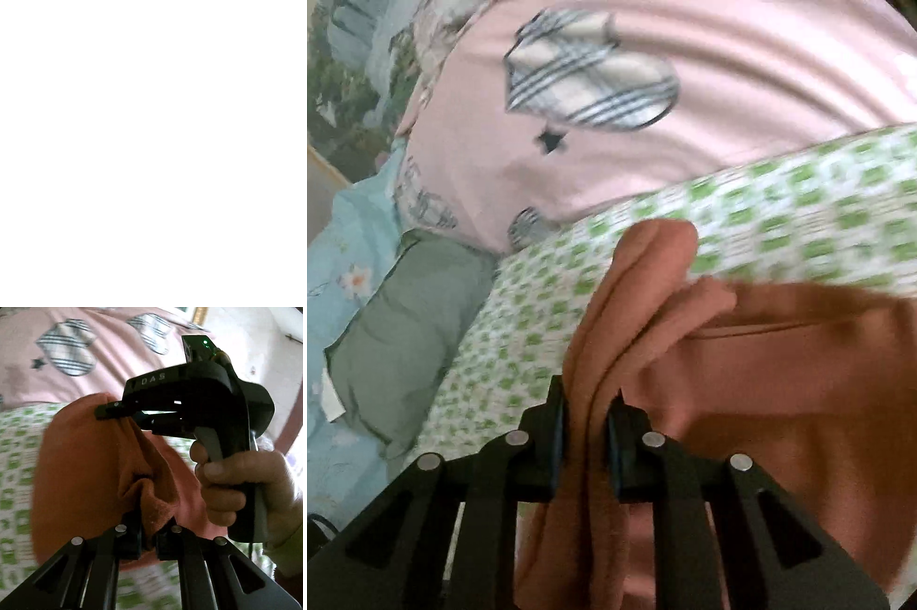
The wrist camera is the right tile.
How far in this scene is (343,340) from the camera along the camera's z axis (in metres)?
0.45

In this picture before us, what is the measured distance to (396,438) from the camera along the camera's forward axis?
0.46 m

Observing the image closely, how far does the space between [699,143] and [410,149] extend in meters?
0.57

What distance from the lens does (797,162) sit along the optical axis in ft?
0.75

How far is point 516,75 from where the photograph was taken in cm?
24.9

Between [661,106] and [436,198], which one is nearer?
[661,106]

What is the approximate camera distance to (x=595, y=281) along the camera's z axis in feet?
1.21

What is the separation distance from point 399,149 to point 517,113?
59.2 cm

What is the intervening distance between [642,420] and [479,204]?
0.50 m

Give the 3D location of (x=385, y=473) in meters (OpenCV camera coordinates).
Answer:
(-0.553, 0.427, 0.461)

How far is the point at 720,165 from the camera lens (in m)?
0.30

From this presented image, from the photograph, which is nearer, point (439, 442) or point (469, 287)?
point (439, 442)

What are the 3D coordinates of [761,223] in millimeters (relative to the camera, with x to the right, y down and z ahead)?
(149, -79, 250)

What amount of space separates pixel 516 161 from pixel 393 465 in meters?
0.71

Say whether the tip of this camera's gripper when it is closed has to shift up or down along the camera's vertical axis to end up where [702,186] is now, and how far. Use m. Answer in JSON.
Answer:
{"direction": "up", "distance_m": 0.178}

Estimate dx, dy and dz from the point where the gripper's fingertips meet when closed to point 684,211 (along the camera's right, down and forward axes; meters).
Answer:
(0.098, -0.148, 0.192)

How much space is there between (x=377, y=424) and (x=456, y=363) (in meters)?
0.25

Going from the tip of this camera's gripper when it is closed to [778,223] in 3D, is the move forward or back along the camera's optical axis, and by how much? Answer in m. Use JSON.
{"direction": "forward", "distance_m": 0.108}

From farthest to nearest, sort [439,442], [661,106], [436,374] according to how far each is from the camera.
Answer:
[436,374]
[439,442]
[661,106]

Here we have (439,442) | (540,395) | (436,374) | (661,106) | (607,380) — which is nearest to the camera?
(607,380)

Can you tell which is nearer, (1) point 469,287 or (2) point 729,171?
(2) point 729,171

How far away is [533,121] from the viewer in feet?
0.98

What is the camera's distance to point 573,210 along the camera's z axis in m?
0.44

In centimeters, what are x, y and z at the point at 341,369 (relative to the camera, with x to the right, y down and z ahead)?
(-60.5, 14.5, 42.7)

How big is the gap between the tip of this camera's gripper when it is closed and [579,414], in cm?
2.6

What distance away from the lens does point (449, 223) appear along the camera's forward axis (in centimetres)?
55.7

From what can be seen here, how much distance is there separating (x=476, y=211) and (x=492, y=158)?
5.88 inches
